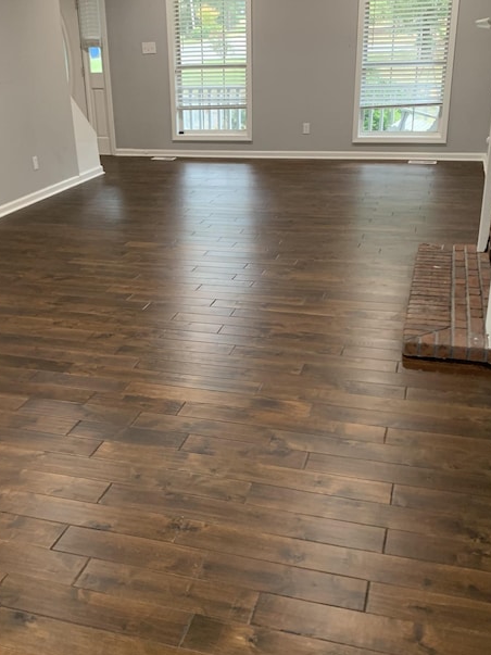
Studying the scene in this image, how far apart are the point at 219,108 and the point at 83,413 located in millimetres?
6373

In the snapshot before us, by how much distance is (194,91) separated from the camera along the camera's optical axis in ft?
27.2

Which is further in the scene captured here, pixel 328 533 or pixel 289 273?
pixel 289 273

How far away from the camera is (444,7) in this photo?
7.29 m

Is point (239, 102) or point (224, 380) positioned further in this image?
point (239, 102)

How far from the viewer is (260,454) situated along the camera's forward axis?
239 cm

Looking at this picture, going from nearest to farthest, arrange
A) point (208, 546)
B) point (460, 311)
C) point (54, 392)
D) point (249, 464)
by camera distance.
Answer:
point (208, 546) → point (249, 464) → point (54, 392) → point (460, 311)

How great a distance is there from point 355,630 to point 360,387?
128cm

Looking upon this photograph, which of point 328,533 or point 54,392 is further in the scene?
point 54,392

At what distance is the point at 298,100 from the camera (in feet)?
26.0

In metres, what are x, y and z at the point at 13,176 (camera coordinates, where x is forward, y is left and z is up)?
(6.00, 2.08, 1.36)

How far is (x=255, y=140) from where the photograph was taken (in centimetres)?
823

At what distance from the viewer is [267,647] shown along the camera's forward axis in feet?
5.35

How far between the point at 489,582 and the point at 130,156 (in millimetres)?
7634

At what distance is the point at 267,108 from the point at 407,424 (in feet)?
20.4

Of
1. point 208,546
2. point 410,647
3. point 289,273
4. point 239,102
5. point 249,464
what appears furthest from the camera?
point 239,102

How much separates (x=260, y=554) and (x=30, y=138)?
530 cm

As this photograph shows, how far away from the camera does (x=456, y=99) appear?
754 cm

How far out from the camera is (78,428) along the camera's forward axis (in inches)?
101

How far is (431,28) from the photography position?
24.3 feet

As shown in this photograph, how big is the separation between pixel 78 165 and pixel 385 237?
142 inches

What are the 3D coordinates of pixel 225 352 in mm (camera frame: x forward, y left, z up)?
(3182, 95, -117)

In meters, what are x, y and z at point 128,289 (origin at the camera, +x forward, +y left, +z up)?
(4.01, 0.69, 0.23)
